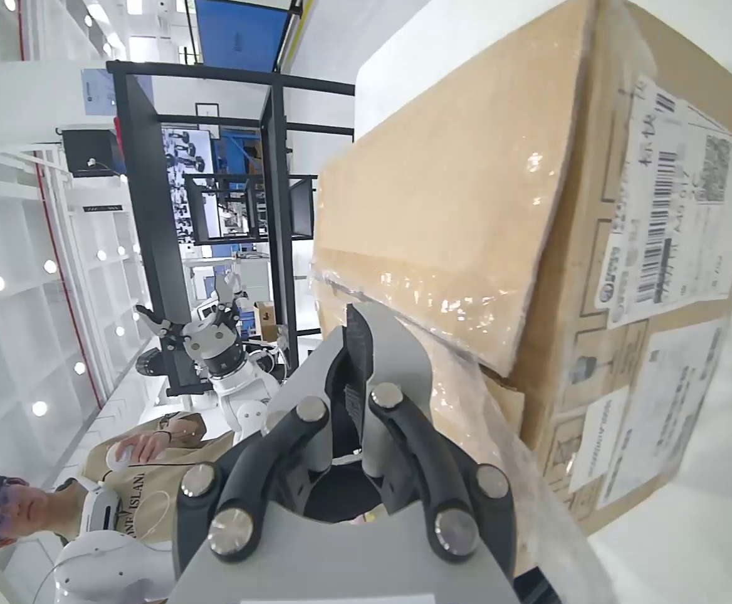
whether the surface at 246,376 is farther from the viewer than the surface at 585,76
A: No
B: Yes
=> B
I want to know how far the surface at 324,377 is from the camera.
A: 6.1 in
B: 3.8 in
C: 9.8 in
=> B
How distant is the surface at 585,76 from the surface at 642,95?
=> 1.1 in
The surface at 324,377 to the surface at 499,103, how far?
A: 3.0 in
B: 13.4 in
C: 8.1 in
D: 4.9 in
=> D
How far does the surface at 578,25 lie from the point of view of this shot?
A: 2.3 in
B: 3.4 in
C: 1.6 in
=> B
